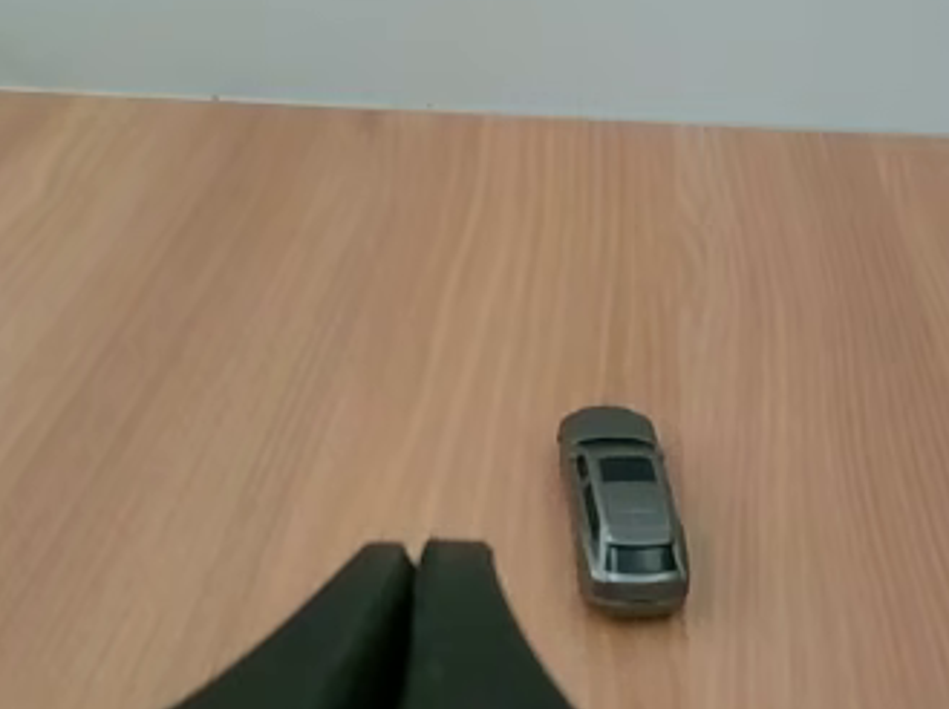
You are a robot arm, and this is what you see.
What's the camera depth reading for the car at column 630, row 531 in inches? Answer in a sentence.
The range from the camera to the car at column 630, row 531 is 10.5 in.
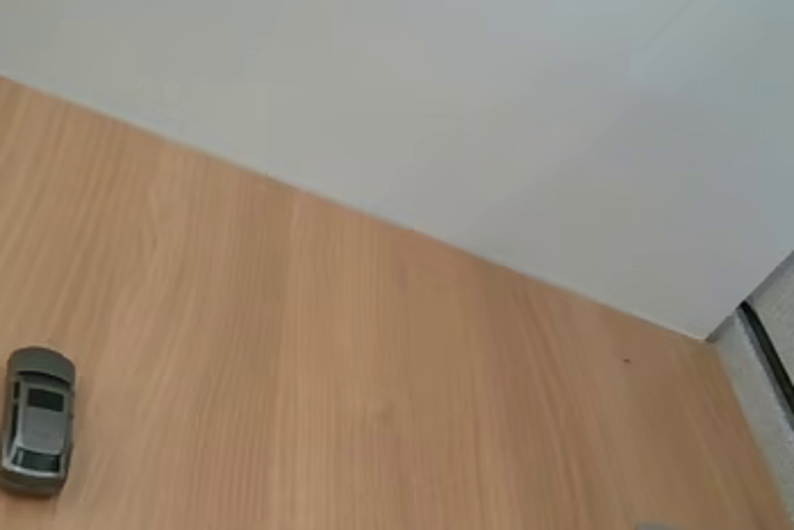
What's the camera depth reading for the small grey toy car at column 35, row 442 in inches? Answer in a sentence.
The range from the camera to the small grey toy car at column 35, row 442 is 12.8 in.
